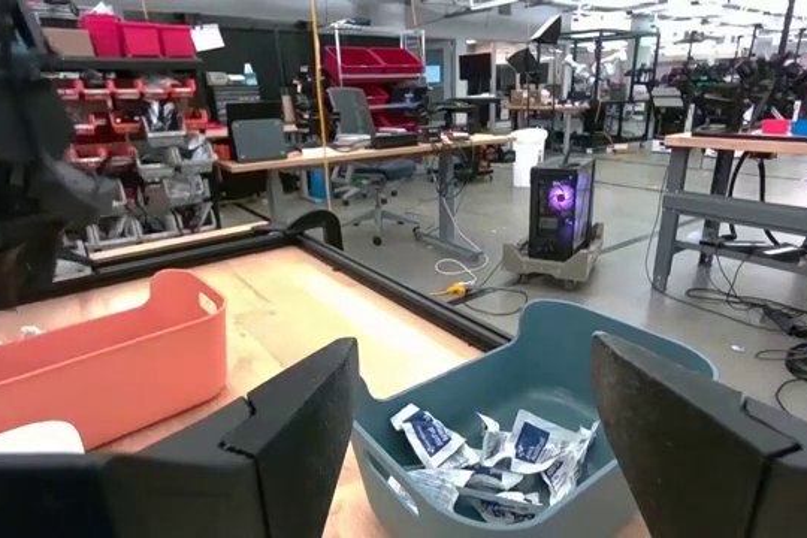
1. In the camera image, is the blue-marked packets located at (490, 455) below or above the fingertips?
below
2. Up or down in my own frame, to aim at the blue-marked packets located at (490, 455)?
down
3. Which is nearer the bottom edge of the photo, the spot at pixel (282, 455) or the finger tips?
the spot at pixel (282, 455)
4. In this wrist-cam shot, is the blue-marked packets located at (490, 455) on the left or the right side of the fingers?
right
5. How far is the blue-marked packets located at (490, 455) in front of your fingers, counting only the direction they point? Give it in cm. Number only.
14.9
